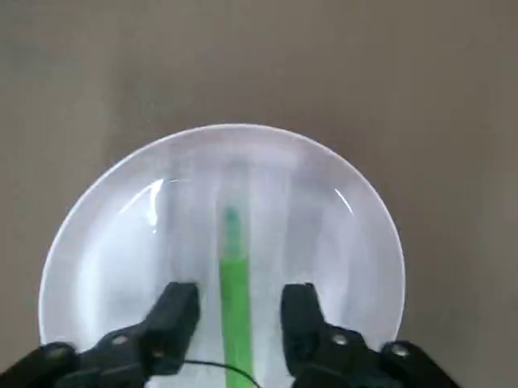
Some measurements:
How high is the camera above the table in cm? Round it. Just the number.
17
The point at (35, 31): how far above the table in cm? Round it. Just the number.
0
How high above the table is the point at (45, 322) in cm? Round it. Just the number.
2
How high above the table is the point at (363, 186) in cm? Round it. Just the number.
2
